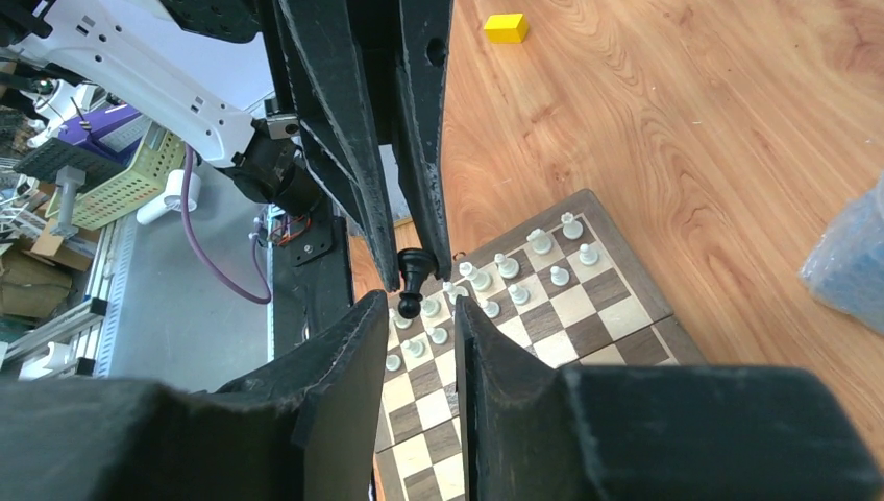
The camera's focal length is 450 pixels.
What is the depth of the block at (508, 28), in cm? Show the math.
Real size ≈ 5.7 cm
Endpoints: (484, 28), (528, 28)
Size in the image = 528 − 484 = 44 px
Distance = focal length × real size / size in the image = 450 × 5.7 / 44 = 58.3 cm
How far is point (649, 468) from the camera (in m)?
0.030
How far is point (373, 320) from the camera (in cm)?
11.7
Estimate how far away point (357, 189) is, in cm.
17.0
